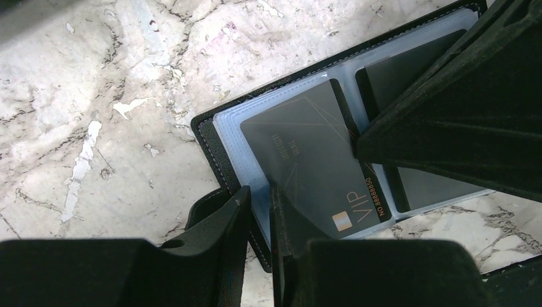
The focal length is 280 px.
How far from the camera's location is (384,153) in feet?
0.420

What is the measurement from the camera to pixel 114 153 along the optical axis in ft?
0.493

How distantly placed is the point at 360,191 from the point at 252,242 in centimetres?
6.8

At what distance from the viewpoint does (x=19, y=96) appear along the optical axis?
141mm

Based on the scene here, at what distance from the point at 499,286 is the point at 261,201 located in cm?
17.4

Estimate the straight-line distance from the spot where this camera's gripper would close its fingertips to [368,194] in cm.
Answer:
5.9

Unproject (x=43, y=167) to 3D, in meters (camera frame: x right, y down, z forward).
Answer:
(-0.126, 0.006, 0.150)

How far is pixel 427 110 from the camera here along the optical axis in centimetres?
10.8

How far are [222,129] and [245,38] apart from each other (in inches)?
1.88

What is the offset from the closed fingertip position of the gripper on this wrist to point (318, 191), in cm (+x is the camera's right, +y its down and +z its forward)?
(3.2, 0.0, 0.1)

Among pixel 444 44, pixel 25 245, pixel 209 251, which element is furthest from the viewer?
pixel 444 44

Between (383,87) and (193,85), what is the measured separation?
9.7cm

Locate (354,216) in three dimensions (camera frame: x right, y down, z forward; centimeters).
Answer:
(4.5, 3.3, 15.4)

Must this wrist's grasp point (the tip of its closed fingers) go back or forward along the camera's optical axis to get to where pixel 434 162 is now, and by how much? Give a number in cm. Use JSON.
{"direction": "back", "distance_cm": 3.1}

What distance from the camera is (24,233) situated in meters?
0.159

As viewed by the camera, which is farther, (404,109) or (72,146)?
(72,146)

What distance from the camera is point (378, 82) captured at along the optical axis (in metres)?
0.137

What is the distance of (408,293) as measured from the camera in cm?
3.0

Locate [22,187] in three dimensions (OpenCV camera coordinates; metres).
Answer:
(-0.140, 0.017, 0.152)

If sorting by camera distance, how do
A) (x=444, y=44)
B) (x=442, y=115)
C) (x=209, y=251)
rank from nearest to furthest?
1. (x=209, y=251)
2. (x=442, y=115)
3. (x=444, y=44)

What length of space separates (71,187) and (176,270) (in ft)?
0.485

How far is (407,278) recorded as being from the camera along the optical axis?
0.031 m

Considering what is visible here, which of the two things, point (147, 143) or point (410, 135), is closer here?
point (410, 135)

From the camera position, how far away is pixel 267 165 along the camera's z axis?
14.8cm

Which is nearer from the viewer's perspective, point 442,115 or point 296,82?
point 442,115

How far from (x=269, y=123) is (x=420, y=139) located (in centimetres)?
7.0

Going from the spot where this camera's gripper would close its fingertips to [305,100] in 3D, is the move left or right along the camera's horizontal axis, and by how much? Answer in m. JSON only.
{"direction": "right", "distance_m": 0.023}
